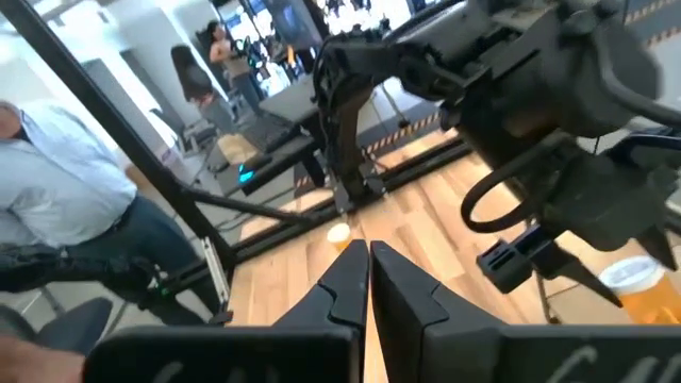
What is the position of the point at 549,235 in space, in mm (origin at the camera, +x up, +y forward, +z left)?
(-34, 282, -175)

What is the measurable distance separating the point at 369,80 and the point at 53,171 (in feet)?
4.29

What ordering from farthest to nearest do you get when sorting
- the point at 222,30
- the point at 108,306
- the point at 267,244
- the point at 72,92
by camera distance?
the point at 222,30 → the point at 108,306 → the point at 267,244 → the point at 72,92

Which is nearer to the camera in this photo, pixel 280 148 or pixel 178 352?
pixel 178 352

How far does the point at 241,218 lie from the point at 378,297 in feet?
2.87

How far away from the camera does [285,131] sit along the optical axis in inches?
49.76

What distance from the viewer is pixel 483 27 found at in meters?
0.26

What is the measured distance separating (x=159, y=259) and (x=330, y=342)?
1657 mm

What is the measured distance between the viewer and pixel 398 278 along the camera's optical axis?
0.08 m

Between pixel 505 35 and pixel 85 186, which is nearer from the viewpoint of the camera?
pixel 505 35

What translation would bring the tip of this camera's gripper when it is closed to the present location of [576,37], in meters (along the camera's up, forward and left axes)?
(0.110, 0.089, -0.128)

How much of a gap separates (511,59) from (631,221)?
0.431 feet

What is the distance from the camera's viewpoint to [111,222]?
53.38 inches

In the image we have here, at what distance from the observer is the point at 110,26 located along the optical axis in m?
3.81

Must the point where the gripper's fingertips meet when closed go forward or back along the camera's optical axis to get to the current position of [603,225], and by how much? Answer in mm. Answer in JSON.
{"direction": "forward", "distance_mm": 112}

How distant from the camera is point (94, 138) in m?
1.38

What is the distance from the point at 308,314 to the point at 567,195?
24.7 cm

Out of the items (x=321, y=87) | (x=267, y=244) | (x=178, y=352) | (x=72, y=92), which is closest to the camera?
(x=178, y=352)

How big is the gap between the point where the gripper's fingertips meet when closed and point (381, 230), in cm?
62.6

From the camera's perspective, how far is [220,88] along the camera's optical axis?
3.92 metres

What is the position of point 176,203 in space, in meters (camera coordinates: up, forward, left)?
(-0.021, 0.762, 0.362)

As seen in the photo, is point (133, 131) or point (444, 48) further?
point (133, 131)

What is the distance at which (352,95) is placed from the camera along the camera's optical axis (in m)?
0.50

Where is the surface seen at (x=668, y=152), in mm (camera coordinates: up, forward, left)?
(29, 240, -233)

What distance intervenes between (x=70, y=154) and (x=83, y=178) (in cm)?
9.8

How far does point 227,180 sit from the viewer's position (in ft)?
3.97

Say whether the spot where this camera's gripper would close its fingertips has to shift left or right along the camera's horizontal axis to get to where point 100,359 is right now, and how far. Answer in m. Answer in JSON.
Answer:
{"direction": "left", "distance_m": 0.035}
